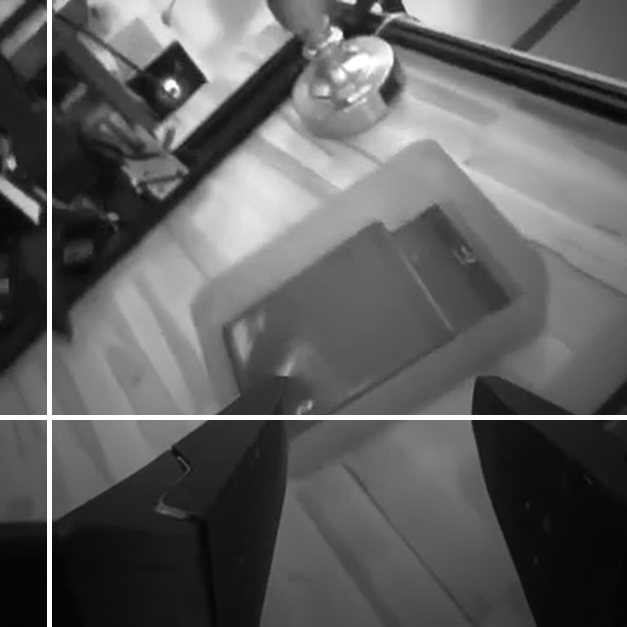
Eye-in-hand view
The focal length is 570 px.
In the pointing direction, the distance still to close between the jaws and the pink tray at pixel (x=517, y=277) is 30.2cm.
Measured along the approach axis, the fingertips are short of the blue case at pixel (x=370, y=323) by 32.3cm.
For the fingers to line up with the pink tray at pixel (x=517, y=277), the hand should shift 11.7cm right.
